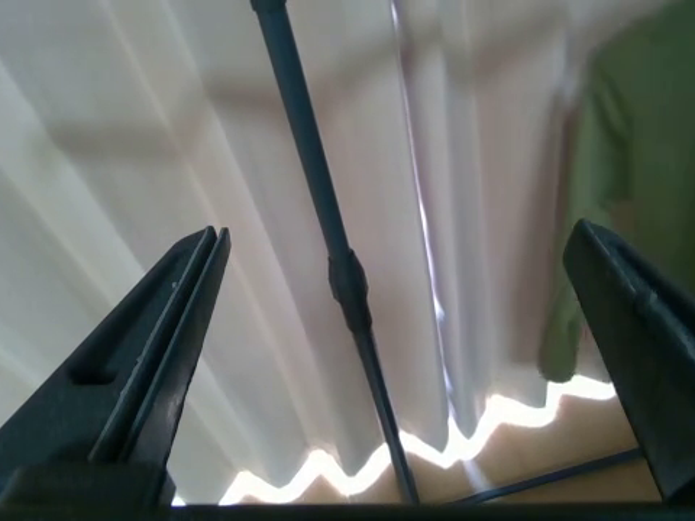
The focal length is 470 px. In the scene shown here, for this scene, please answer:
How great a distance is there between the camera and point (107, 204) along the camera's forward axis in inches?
20.47

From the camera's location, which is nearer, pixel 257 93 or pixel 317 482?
pixel 257 93

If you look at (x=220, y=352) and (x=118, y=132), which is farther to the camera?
(x=220, y=352)

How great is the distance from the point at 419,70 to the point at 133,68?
276 millimetres

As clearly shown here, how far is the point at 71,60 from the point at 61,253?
22.6 cm

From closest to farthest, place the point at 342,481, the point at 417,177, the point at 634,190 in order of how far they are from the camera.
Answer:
the point at 634,190, the point at 417,177, the point at 342,481

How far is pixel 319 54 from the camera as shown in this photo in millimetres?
458

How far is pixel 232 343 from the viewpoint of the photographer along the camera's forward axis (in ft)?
2.333

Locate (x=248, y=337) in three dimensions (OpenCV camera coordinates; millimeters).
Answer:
(-146, 114, 709)

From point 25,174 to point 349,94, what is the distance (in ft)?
1.103

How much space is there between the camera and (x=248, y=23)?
0.437 m

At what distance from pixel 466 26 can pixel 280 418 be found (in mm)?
704

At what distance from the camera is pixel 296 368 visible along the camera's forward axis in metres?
0.766

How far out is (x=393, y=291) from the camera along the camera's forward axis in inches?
27.31

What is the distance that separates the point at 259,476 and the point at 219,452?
0.461 ft

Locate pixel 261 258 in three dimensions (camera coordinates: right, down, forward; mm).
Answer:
(-108, -4, 605)

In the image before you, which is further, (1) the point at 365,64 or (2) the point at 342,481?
(2) the point at 342,481

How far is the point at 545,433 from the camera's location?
102.6 centimetres

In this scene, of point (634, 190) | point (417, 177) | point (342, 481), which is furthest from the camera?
point (342, 481)

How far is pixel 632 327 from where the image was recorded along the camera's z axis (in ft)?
0.411

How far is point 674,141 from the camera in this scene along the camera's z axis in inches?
15.24

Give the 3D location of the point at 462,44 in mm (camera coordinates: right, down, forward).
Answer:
(119, -224, 481)

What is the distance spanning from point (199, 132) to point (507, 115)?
1.147 ft
